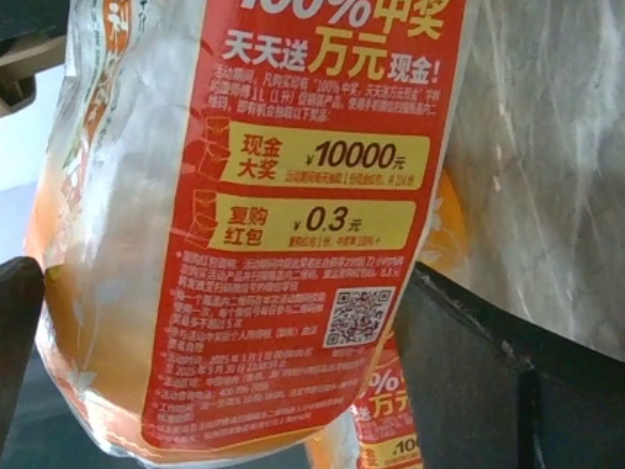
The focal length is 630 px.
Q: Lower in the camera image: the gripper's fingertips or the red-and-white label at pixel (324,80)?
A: The gripper's fingertips.
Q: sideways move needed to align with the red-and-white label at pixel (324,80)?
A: 1.9 centimeters right.
